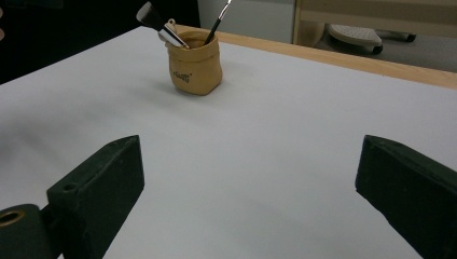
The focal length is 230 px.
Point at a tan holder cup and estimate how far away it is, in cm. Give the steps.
Location: (195, 69)
Edges: (191, 32), (198, 94)
Span in the image = sqrt((198 - 191)**2 + (94 - 32)**2) = 62 px
Physical span ~ 10.0 cm
Depth = focal length * physical span / span in the image = 230 * 10.0 / 62 = 37.1 cm
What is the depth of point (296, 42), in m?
1.500
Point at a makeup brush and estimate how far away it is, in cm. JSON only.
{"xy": [148, 17], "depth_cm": 29.8}
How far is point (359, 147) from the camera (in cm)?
26.4
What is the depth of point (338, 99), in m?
0.332
